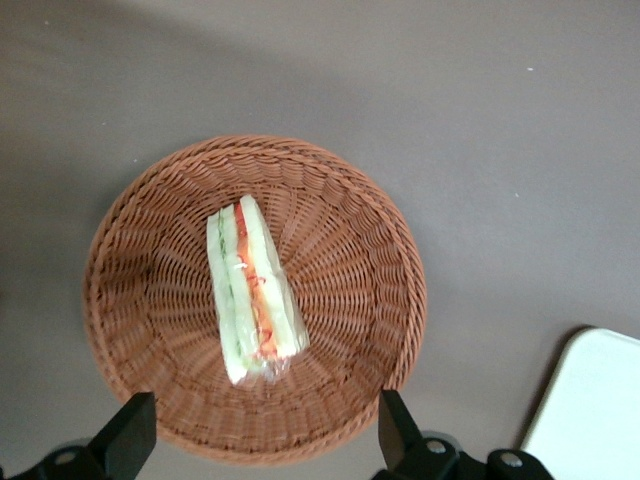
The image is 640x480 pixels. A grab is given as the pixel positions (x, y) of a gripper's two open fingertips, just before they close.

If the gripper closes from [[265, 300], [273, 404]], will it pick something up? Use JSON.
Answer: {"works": false, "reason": "slips"}

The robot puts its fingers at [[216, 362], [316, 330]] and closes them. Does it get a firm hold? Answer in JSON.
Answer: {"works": true}

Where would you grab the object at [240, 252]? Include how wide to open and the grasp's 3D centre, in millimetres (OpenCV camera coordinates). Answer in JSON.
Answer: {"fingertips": [[214, 345], [293, 291]], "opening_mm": 72, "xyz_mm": [-51, 54, 286]}

